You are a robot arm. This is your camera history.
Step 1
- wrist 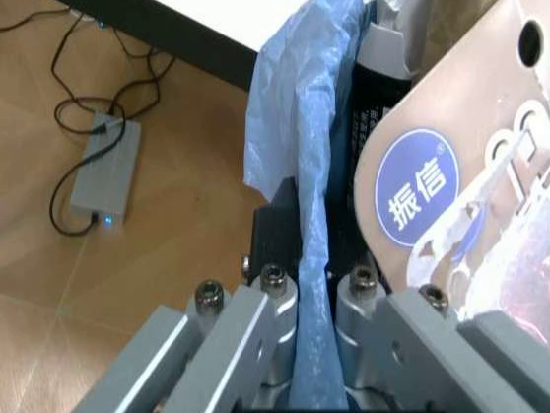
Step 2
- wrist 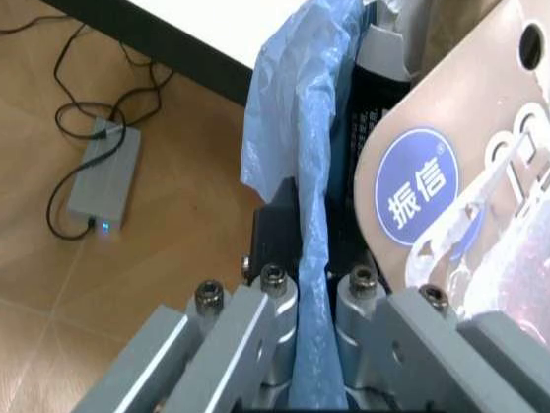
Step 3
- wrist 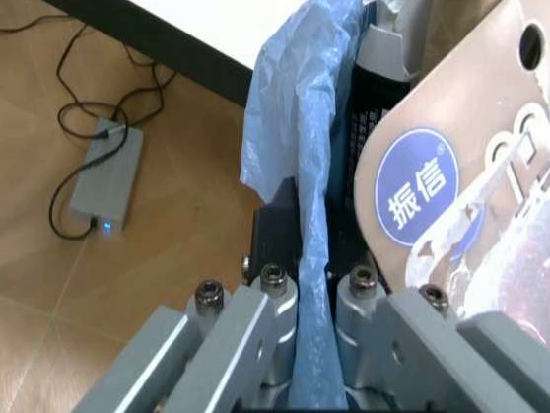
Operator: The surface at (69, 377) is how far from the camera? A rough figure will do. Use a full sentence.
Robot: The surface at (69, 377) is at a depth of 0.76 m.
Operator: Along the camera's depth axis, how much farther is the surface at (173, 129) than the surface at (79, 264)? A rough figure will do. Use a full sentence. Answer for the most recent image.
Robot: Along the depth axis, the surface at (173, 129) lies beyond the surface at (79, 264) by 0.27 m.
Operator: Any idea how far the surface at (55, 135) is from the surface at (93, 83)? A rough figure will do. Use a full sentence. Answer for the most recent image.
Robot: In the real scene, the surface at (55, 135) and the surface at (93, 83) are separated by 0.20 m, point to point.
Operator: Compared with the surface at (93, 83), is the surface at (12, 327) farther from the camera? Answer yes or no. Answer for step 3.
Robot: no
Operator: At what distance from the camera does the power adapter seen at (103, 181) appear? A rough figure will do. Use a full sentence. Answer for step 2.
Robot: The depth of the power adapter seen at (103, 181) is 0.92 m.
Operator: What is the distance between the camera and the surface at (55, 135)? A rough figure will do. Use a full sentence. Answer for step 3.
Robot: The estimated depth of the surface at (55, 135) from the camera is 0.95 m.
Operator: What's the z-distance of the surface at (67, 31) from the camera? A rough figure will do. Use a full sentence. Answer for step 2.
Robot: The distance between the camera and the surface at (67, 31) comes out to 1.11 m.
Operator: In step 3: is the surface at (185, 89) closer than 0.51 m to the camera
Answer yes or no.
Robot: no
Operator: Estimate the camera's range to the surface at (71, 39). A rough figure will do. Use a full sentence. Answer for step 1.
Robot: Looking through the camera, the surface at (71, 39) is about 1.09 m away.
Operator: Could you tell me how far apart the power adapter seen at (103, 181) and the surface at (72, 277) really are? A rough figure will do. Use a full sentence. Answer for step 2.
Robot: A string stretched from the power adapter seen at (103, 181) to the surface at (72, 277) would measure 0.21 m.
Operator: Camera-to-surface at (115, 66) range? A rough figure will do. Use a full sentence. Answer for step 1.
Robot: The surface at (115, 66) is at a depth of 1.11 m.
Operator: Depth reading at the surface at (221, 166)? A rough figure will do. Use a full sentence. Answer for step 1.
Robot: In camera coordinates, the surface at (221, 166) has a depth of 1.11 m.
